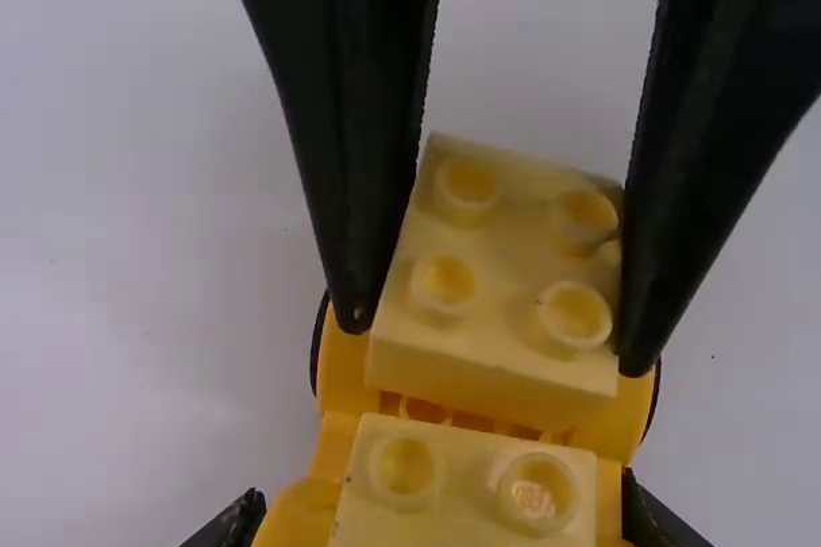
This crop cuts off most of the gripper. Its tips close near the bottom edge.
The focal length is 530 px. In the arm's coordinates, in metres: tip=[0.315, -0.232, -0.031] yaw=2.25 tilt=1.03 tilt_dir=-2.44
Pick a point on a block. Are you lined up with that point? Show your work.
Block: at (461, 546)
Spot straight below the gripper: (423, 520)
Offset right in the image: about 0.006 m
Offset up in the image: about -0.011 m
Image right, in the arm's axes = (cos(yaw), sin(yaw)) = (cos(2.25), sin(2.25)) = (-0.628, 0.778)
Image up, in the arm's axes = (-sin(yaw), cos(yaw)) = (-0.778, -0.628)
Move = offset right * image right + offset up * image up = 0.006 * (-0.628, 0.778) + (-0.011) * (-0.778, -0.628) = (0.005, 0.012) m
Target = tip + move = (0.315, -0.232) + (0.005, 0.012) = (0.320, -0.220) m
Distance to move = sqrt(0.005^2 + 0.012^2) = 0.013 m
Lined up (within 0.02 m)? 0.013 < 0.02, so yes
